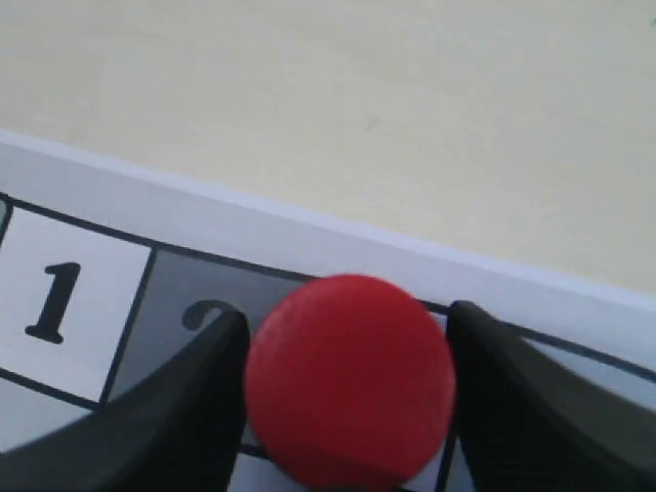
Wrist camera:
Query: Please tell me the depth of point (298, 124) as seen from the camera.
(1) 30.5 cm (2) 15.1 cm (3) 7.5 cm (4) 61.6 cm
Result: 2
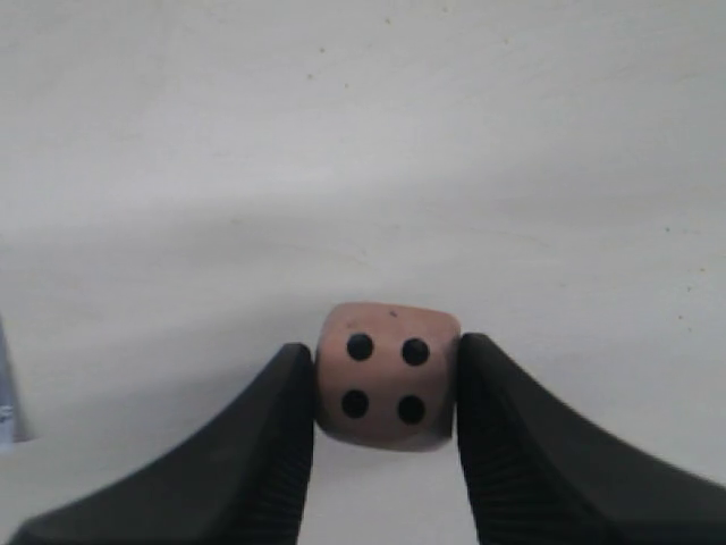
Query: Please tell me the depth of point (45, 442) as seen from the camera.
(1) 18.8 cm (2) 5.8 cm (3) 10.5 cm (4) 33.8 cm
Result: 1
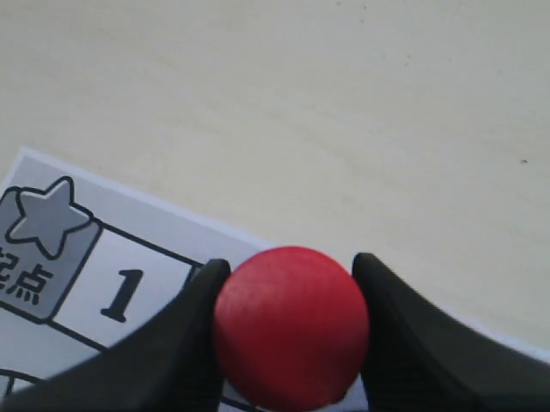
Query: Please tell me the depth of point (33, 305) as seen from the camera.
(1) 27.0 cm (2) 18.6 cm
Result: 2
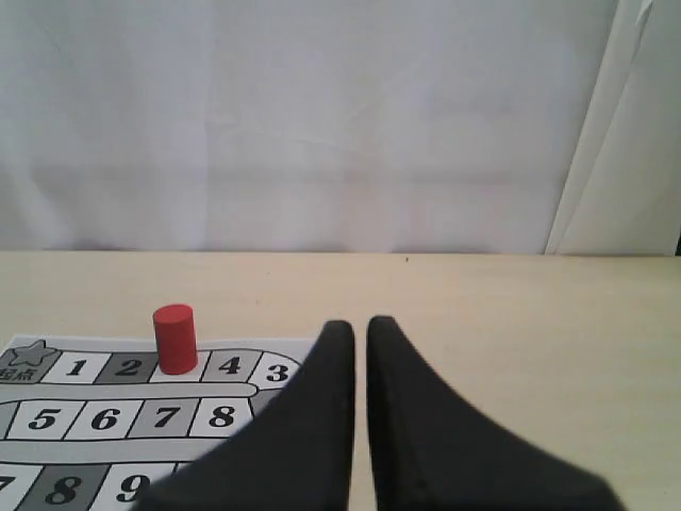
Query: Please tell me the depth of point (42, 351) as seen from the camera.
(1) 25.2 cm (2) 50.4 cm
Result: 2
